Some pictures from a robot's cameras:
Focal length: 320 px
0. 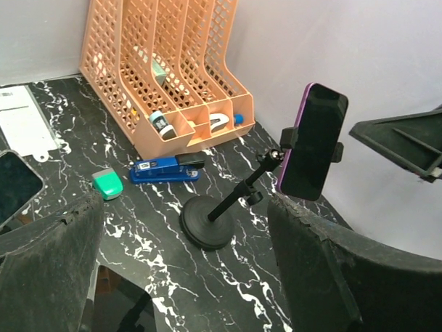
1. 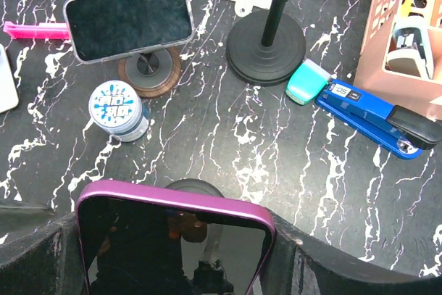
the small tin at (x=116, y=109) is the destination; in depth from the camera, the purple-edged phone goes farther
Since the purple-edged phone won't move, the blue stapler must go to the left in the image to meet it.
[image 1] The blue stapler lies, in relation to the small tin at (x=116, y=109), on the right side of it in the image.
